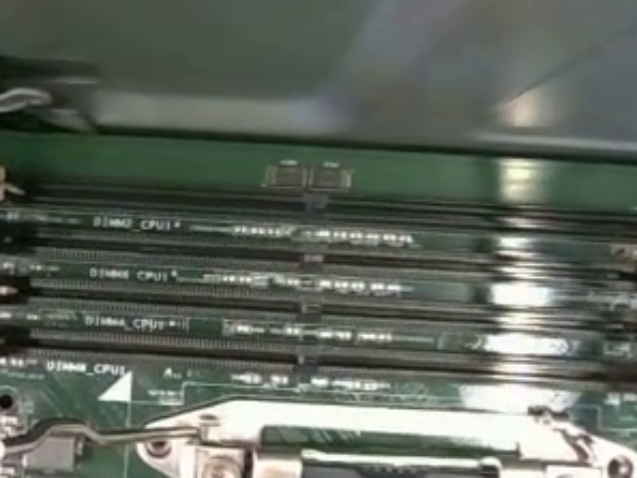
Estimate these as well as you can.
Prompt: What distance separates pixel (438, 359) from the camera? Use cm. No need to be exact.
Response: Approximately 18cm

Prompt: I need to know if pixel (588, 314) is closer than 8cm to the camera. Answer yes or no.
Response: No

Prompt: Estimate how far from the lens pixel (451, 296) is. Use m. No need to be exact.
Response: Approximately 0.18m

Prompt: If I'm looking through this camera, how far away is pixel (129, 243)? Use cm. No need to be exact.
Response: Approximately 17cm

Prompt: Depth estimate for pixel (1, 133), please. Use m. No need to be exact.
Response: Approximately 0.17m

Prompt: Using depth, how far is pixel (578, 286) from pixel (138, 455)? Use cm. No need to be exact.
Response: Approximately 10cm

